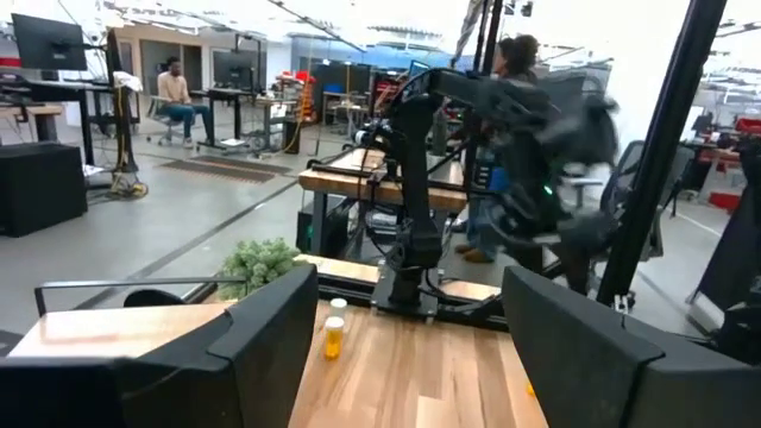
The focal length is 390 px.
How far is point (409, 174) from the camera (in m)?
0.680
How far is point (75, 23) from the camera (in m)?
3.277
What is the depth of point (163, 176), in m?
4.234
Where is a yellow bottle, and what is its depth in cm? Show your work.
Location: (334, 322)
Edge pixels: (334, 316), (334, 359)
Apparent size = 359 - 316 = 43 px
Real size ≈ 7.0 cm
Distance from the camera = focal length × real size / apparent size = 390 × 7.0 / 43 = 63.5 cm
